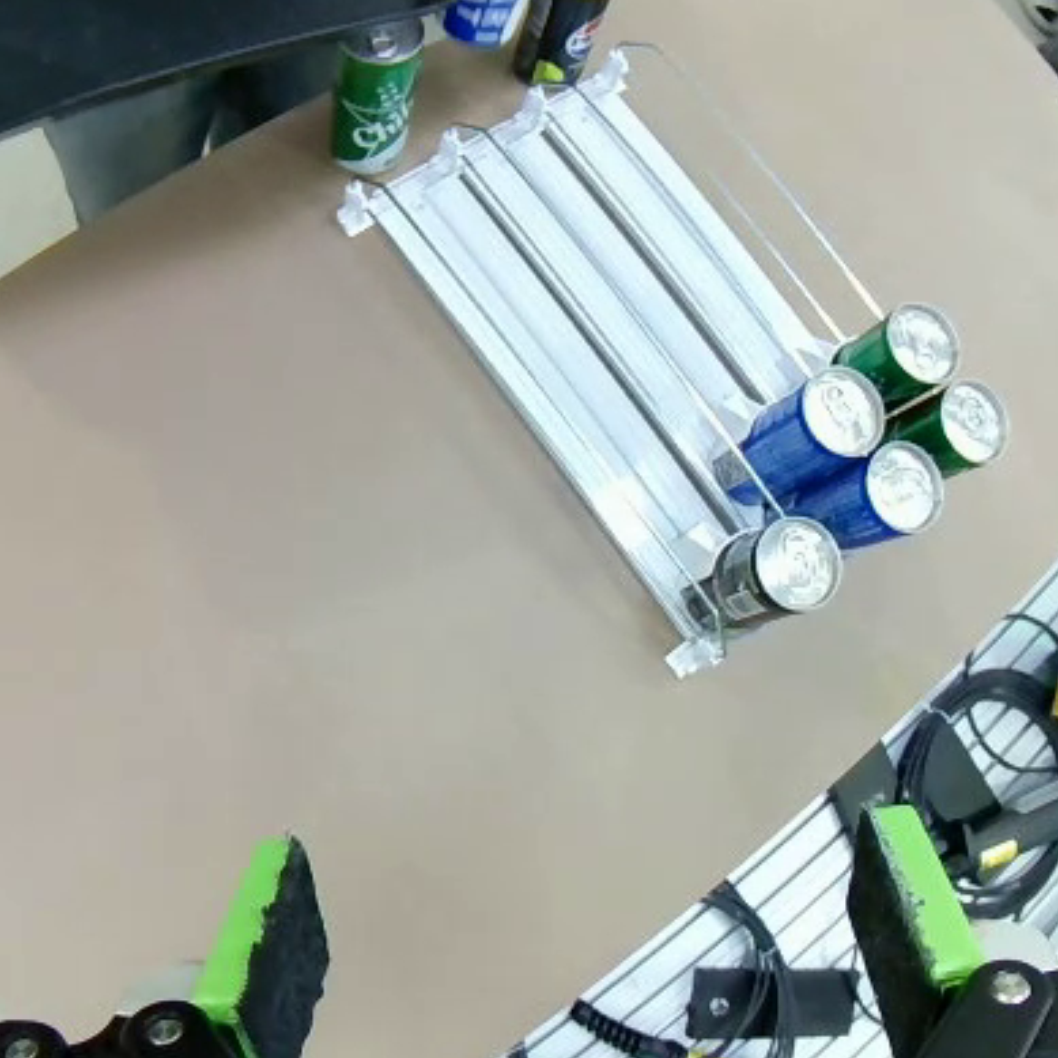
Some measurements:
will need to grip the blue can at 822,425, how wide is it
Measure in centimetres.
5cm
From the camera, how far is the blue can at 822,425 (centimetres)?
51cm
